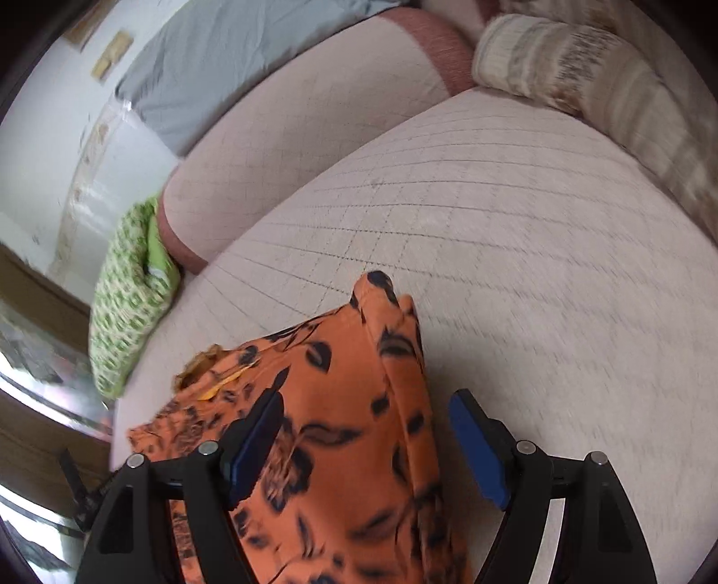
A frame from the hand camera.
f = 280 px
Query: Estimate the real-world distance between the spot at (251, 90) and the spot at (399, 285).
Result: 529 mm
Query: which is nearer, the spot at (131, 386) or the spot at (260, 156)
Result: the spot at (260, 156)
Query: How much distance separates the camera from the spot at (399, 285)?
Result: 204 mm
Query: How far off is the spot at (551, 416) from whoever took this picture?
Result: 110 mm
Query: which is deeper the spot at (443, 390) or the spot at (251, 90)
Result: the spot at (251, 90)
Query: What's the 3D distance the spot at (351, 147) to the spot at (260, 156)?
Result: 166 mm
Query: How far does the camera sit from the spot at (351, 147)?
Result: 416 mm
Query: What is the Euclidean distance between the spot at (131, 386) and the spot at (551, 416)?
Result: 880 mm
